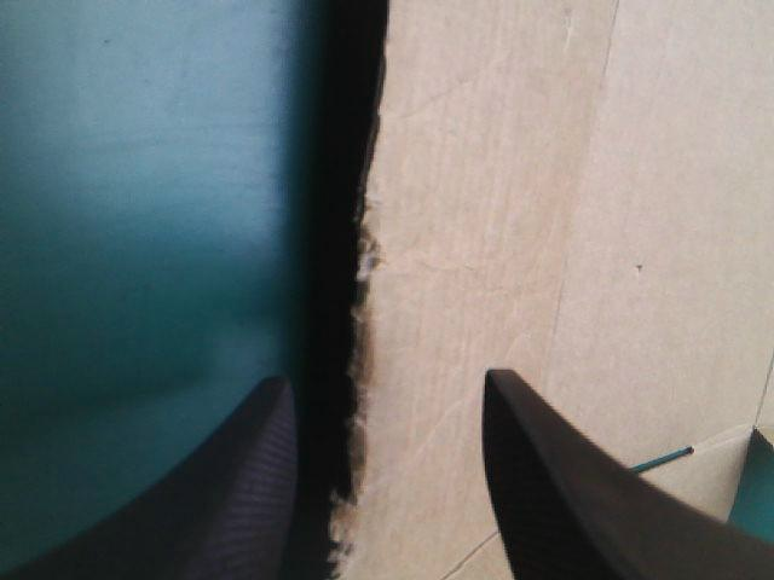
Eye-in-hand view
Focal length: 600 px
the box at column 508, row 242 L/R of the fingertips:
right
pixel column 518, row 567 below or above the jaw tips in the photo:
below
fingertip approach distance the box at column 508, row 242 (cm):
6.3
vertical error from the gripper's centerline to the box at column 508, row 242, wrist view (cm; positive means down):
-1.5
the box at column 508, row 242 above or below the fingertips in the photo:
above
